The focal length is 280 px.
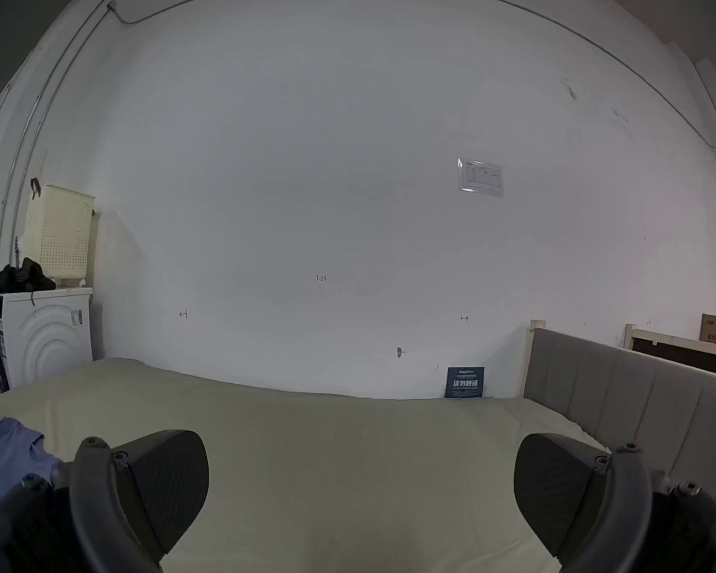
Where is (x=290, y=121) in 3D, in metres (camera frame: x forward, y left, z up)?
(1.105, 0.312, 0.764)

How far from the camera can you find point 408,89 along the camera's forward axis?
1109 millimetres

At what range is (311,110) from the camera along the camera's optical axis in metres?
1.105

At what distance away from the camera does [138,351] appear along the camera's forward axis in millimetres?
1101

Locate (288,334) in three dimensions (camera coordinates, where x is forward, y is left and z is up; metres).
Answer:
(1.107, 0.290, -0.196)

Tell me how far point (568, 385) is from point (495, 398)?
43.3 cm

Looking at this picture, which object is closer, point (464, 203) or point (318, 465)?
point (318, 465)

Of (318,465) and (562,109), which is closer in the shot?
(318,465)

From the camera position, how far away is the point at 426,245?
1114mm

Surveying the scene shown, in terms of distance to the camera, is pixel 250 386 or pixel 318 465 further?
pixel 250 386

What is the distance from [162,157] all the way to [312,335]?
1.215 metres

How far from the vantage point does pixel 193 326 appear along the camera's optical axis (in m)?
1.104

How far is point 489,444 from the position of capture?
2.148 ft

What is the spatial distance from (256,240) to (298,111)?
0.640m

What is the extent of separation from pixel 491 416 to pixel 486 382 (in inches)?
10.89

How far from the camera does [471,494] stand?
450 millimetres

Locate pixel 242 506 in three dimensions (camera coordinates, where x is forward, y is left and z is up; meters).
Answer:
(0.390, 0.229, -0.424)

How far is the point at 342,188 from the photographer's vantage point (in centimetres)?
111.0

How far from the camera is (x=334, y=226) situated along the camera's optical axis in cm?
111.0

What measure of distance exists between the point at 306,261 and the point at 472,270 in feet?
2.299

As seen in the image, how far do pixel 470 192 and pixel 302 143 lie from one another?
2.547 feet
